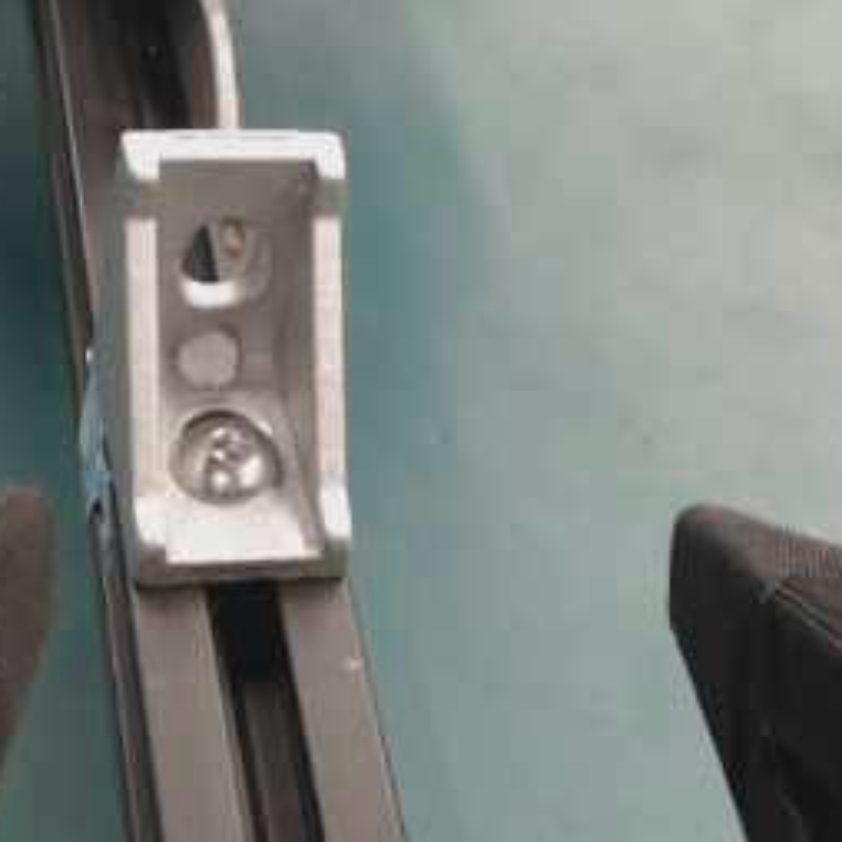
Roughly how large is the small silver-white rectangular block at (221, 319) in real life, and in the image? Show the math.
True size ≈ 3.8 cm
Edge pixels: (218, 130), (226, 577)
Apparent size = √((226 - 218)² + (577 - 130)²) = 447 px
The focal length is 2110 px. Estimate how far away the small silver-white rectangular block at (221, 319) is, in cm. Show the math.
Depth = focal length · true size / apparent size = 2110 · 3.8 / 447 = 17.9 cm
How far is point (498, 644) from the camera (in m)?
0.229
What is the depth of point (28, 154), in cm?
27.0
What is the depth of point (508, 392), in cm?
25.6
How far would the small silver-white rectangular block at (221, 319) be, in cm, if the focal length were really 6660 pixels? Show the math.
Depth = focal length · true size / apparent size = 6660 · 3.8 / 447 = 56.6 cm
